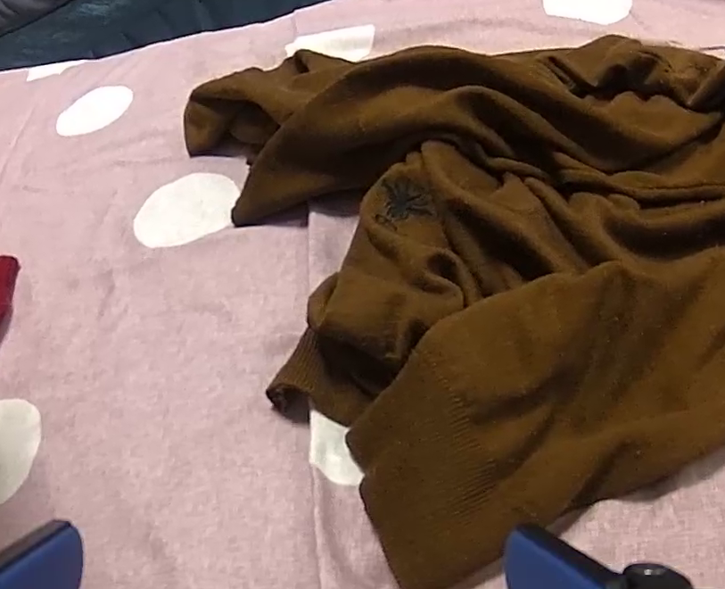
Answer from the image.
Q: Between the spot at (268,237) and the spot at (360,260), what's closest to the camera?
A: The spot at (360,260).
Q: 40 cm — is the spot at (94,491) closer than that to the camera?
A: Yep.
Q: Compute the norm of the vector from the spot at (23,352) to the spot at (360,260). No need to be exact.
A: 20 cm.
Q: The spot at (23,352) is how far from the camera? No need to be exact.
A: 34 cm.
